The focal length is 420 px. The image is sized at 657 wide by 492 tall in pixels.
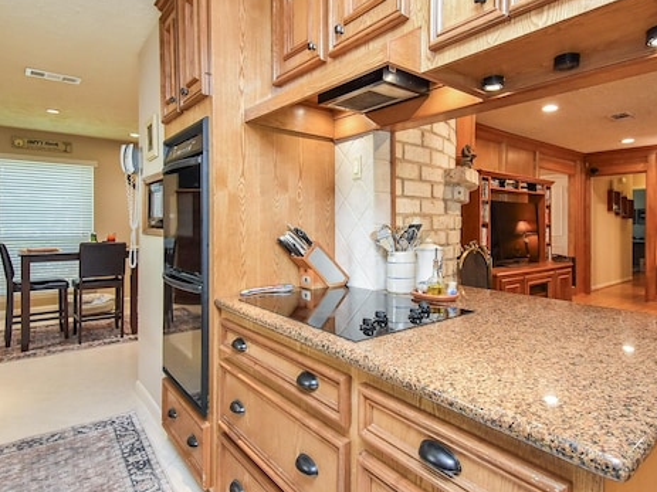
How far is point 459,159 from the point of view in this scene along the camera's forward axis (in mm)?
2562

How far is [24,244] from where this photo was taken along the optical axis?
19.7ft

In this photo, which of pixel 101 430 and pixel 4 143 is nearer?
pixel 101 430

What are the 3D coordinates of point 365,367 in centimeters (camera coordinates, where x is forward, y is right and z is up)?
(97, 9, -28)

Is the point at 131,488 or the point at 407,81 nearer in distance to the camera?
the point at 407,81

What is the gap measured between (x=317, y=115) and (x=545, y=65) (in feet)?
3.81

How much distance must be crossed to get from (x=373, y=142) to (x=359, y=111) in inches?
8.1

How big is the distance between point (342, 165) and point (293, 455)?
1305 mm

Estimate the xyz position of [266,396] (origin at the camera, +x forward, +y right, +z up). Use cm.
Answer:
(145, -20, -50)

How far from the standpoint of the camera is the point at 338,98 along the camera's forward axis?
150 centimetres

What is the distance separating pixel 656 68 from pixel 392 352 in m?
0.99

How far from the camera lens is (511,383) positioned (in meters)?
0.77

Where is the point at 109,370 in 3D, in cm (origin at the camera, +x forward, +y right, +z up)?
(375, -178, -102)

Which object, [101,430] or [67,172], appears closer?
[101,430]

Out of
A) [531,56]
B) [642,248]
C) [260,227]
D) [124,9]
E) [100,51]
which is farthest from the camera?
[642,248]

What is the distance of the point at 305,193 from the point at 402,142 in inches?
20.8

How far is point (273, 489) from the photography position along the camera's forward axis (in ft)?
4.65

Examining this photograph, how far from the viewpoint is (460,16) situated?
1002 millimetres

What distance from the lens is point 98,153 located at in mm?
6338

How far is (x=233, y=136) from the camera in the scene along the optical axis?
1846mm

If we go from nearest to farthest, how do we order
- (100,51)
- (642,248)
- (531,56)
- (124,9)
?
(531,56) < (124,9) < (100,51) < (642,248)

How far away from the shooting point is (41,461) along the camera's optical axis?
237cm

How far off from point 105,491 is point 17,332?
393 centimetres
